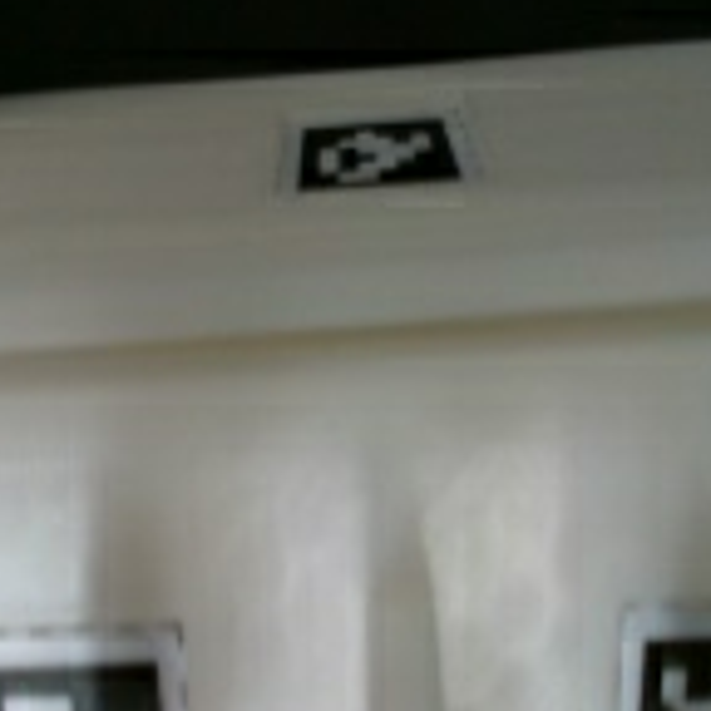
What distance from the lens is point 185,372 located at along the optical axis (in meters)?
0.079

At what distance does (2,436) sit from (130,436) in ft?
0.042

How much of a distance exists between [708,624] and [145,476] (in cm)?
6.1

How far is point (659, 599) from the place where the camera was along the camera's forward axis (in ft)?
0.277

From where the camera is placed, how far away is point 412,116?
0.105 m

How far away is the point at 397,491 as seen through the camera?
0.267 feet

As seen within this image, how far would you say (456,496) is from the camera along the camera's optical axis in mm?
82

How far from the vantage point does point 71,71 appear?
0.127 m

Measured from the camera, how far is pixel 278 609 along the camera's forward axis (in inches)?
3.31

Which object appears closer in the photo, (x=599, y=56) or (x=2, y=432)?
(x=2, y=432)

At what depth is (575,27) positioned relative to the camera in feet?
0.419

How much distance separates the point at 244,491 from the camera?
0.266ft

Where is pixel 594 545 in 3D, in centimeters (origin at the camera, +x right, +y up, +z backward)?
(2.5, -1.1, -8.3)

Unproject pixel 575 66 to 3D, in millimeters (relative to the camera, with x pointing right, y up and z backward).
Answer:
(34, 25, -122)

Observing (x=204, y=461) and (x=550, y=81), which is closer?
(x=204, y=461)

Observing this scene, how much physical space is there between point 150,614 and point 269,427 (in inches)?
0.71

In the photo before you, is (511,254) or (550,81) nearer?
(511,254)

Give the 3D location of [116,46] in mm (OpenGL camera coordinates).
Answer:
(-39, 28, -127)

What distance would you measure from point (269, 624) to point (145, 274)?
25 millimetres

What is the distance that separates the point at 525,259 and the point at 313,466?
0.024 meters
